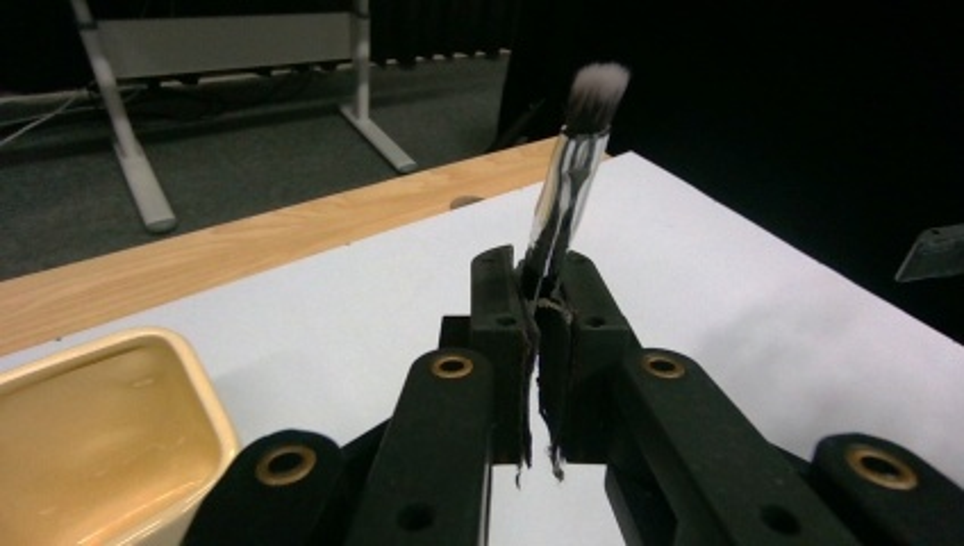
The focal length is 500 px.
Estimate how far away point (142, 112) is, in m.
1.652
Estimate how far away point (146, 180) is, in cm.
136.3
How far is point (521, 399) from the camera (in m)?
0.080
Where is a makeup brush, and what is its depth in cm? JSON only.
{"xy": [601, 80], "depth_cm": 6.9}
